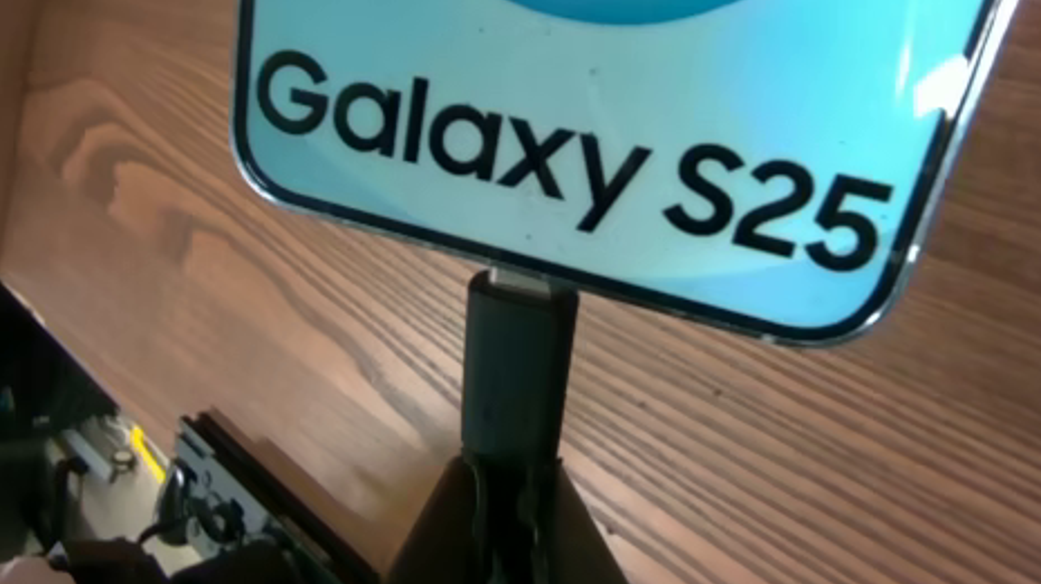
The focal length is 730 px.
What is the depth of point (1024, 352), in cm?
23.8
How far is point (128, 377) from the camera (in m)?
0.585
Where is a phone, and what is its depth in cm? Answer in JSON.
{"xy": [621, 34], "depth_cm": 6.8}
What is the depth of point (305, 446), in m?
0.453
